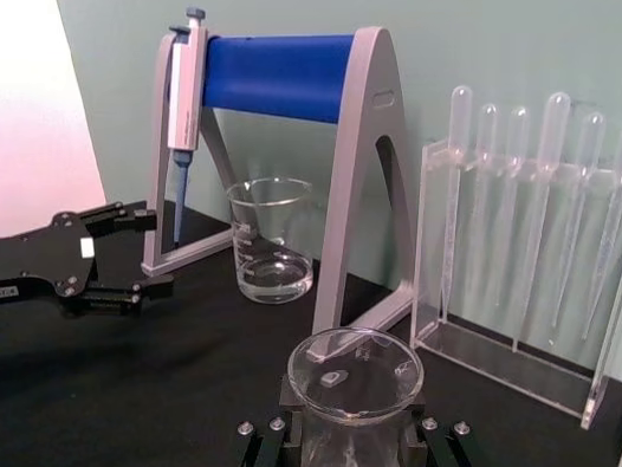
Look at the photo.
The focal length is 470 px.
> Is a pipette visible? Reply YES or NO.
YES
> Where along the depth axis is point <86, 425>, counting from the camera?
35.7 centimeters
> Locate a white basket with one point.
Not in view
